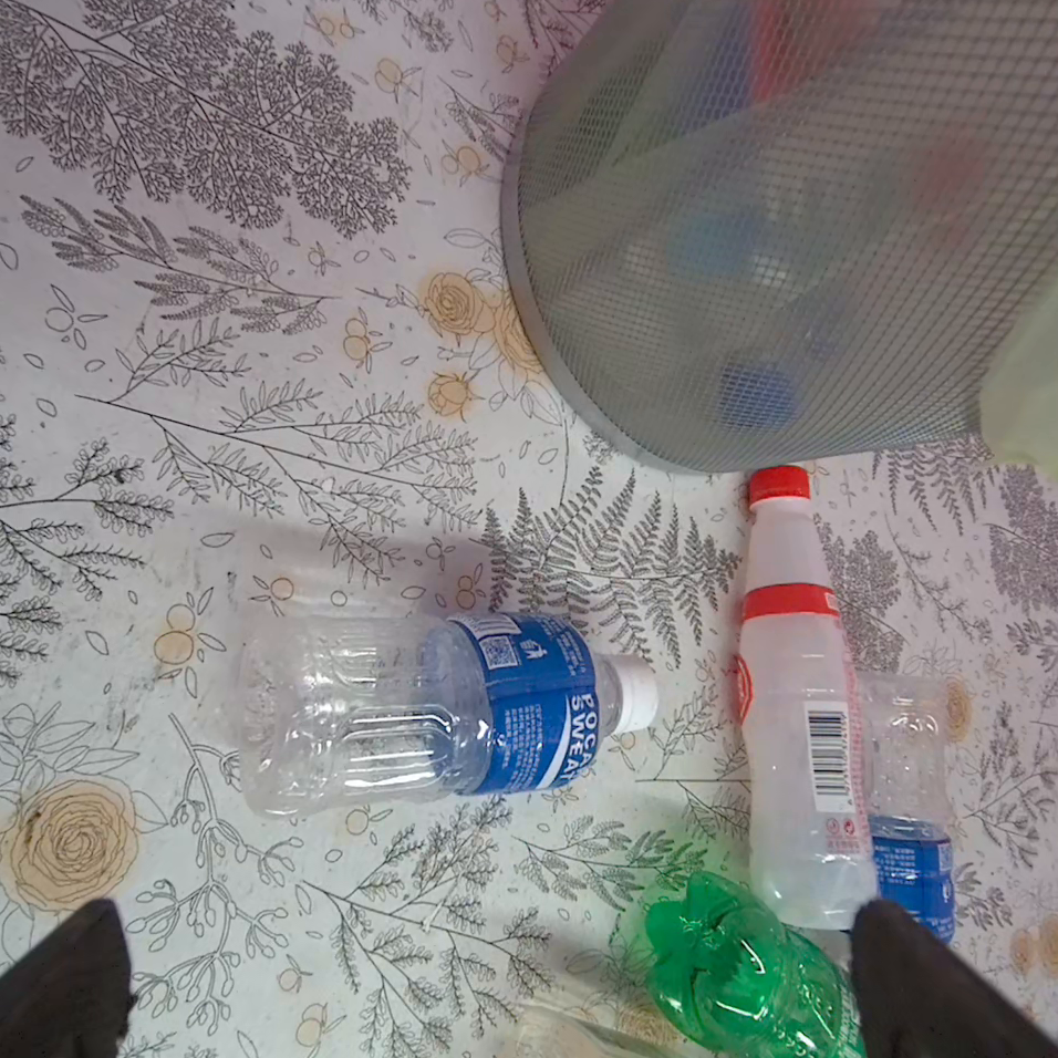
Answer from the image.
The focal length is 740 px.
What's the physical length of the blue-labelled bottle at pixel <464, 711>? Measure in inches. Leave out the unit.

6.4

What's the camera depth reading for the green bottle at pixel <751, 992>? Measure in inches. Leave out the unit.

12.0

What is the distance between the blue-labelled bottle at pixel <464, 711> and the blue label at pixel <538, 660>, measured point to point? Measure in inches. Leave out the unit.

1.4

